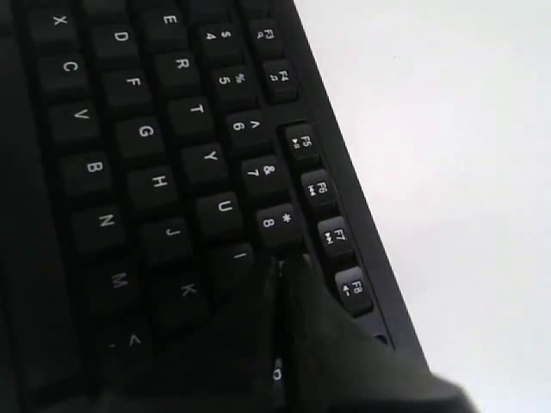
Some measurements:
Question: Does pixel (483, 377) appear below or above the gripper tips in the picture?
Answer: Below.

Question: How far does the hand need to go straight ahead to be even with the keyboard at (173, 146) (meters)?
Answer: 0.046m.

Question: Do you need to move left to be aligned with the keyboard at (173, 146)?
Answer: Yes.

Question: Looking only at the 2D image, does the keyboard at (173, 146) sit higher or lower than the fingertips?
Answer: Higher.

